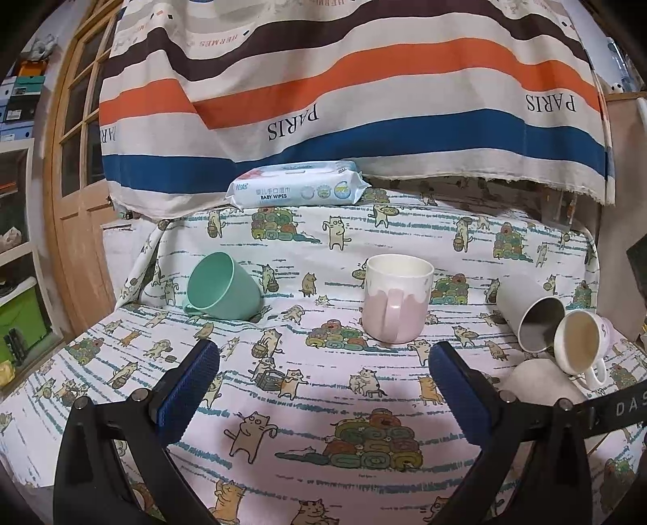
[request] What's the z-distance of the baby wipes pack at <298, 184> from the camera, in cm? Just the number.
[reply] 34.1
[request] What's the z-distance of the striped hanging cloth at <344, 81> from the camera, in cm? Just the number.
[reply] 33.2
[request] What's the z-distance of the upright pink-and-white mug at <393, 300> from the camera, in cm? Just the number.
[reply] 25.8
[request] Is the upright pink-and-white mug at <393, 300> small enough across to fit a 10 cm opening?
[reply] yes
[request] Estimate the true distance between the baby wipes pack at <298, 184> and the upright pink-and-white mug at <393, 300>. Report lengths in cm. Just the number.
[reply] 20.8
